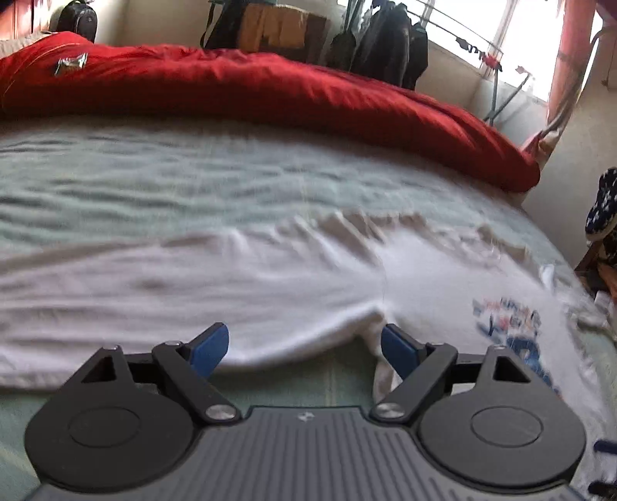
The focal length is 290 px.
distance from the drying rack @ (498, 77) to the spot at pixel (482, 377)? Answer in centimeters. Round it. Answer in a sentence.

The distance is about 286 centimetres.

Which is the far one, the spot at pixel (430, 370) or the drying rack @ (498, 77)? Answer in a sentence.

The drying rack @ (498, 77) is further.

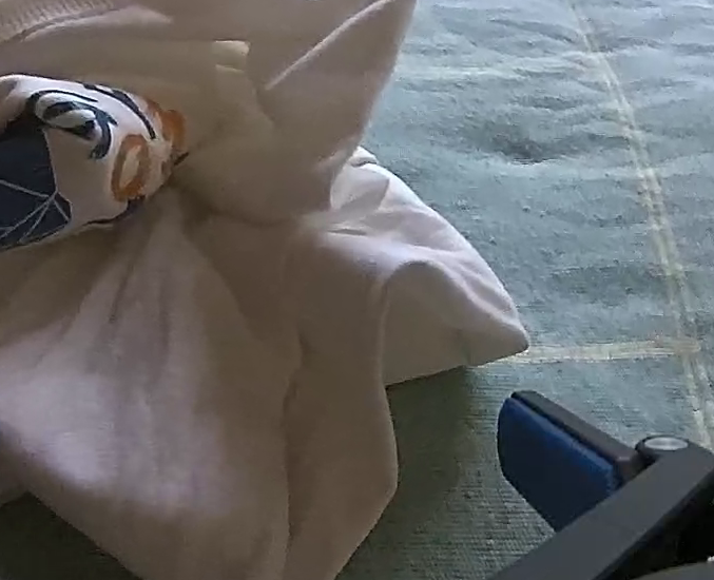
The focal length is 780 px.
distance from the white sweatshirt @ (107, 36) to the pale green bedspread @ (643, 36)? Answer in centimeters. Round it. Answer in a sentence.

The distance is about 26 centimetres.

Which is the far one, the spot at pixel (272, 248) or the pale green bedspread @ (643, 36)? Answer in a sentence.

The pale green bedspread @ (643, 36) is further.

